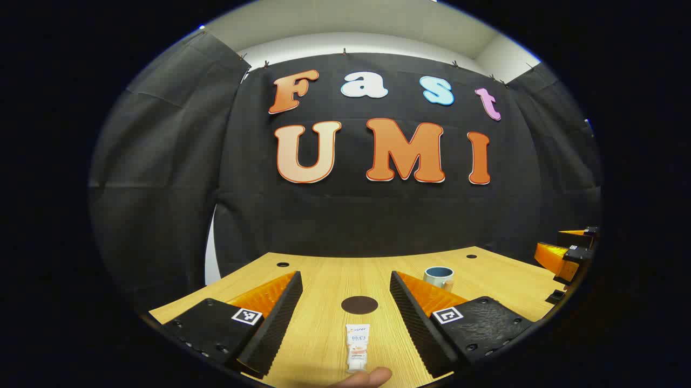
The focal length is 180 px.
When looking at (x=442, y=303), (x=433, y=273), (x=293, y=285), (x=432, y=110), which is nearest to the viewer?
(x=442, y=303)

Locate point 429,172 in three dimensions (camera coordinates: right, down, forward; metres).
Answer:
(0.410, -0.144, 0.743)

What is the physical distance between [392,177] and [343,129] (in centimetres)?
34.3

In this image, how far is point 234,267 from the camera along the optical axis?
70.1 centimetres

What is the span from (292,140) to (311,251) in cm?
62.7

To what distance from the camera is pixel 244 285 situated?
1.482ft

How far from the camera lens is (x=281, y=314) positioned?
84 mm

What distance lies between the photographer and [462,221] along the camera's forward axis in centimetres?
76.1

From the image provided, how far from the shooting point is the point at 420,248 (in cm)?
78.3

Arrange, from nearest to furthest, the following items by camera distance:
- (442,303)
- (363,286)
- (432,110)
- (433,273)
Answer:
(442,303), (433,273), (363,286), (432,110)

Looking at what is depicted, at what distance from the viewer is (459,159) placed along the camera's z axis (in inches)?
28.83

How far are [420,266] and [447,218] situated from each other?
0.317 m

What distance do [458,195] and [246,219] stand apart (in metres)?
1.082

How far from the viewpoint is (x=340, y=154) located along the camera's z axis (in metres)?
0.759

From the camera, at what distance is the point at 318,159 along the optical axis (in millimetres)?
764

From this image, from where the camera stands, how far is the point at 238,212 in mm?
733

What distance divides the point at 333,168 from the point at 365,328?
2.279 feet

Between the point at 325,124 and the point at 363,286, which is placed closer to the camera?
the point at 363,286

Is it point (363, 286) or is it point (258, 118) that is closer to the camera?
point (363, 286)

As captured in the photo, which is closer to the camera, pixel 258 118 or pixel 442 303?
pixel 442 303

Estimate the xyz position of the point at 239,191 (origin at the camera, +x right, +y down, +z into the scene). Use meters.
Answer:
(-0.512, -0.040, 0.736)

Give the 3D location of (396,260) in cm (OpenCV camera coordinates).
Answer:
(24.9, 33.1, 74.8)

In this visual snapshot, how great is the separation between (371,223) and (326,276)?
0.340 meters
